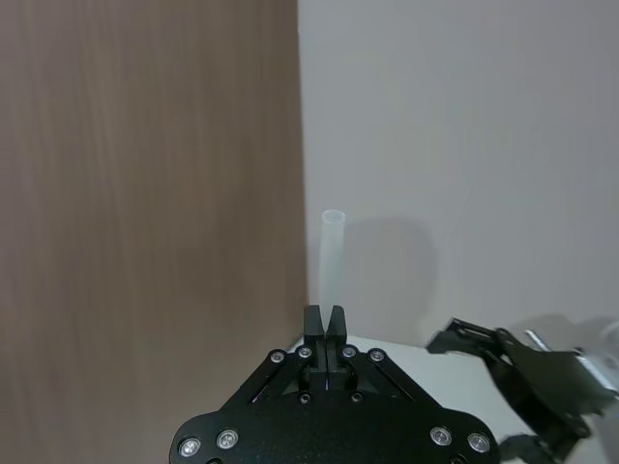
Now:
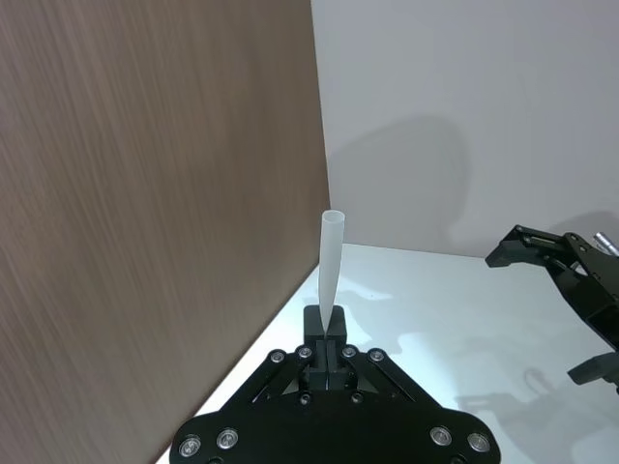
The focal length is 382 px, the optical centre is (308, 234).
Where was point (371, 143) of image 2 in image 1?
[349, 238]
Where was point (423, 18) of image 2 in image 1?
[394, 138]
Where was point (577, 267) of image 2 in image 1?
[505, 358]
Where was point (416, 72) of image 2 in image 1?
[389, 181]
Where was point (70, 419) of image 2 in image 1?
out of view
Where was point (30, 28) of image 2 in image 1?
[69, 132]
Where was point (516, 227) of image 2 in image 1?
[454, 320]
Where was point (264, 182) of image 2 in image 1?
[246, 266]
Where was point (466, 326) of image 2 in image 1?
hidden
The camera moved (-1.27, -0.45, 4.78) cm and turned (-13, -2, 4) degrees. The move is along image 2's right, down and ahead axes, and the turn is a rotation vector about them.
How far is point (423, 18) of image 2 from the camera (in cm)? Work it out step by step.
Match in image 1: (394, 138)
Lens distortion: small
With the camera's turn undone = (394, 138) rotated by (13, 2, -4) degrees = (406, 30)
Shift in x = 406 - 423 = -17 px
Pixels from centre = 406 - 308 = 98 px
Depth = (focal length * move right - pixels from centre * move ahead) / shift = (382 * (-1.27) - 98 * 4.78) / (-17) = (-485.14 - 468.44) / (-17) = -953.58 / (-17) = 56.1 cm
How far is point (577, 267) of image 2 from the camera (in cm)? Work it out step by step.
Match in image 1: (505, 358)
Lens distortion: small
With the camera's turn undone = (505, 358) rotated by (13, 2, -4) degrees = (519, 255)
Shift in x = 519 - 577 = -58 px
Pixels from centre = 519 - 308 = 211 px
Depth = (focal length * move right - pixels from centre * move ahead) / shift = (382 * (-1.27) - 211 * 4.78) / (-58) = (-485.14 - 1008.58) / (-58) = -1493.72 / (-58) = 25.8 cm
